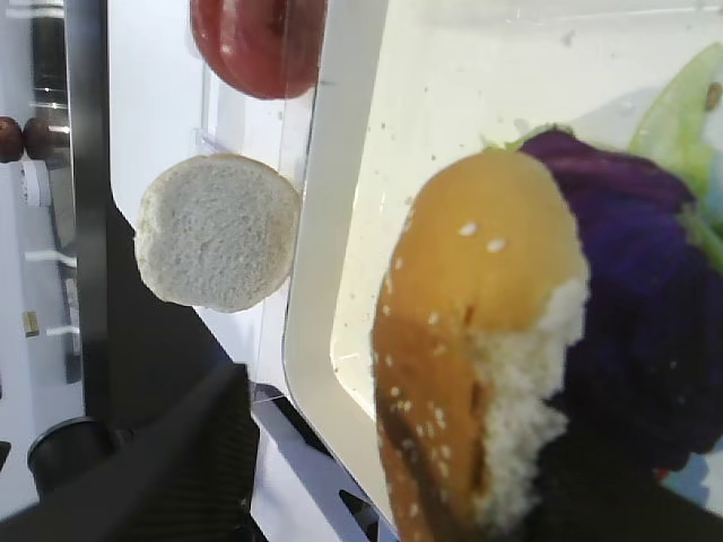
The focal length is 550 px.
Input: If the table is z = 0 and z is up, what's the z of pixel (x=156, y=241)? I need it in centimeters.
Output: 8.4 cm.
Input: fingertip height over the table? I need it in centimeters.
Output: 9.9 cm.
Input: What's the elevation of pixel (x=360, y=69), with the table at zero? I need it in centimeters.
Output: 1.5 cm.
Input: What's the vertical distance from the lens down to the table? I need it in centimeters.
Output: 16.8 cm.
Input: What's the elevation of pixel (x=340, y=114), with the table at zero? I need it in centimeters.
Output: 2.1 cm.
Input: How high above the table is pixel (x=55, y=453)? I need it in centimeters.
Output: 11.2 cm.
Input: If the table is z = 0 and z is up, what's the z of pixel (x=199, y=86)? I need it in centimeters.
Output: 0.0 cm.
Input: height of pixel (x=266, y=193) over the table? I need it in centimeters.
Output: 3.3 cm.
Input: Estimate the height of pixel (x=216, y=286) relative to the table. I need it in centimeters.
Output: 5.5 cm.
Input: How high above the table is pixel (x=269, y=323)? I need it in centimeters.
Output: 0.0 cm.
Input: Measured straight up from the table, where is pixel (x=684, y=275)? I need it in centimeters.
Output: 4.3 cm.
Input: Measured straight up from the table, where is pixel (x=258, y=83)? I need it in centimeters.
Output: 4.5 cm.
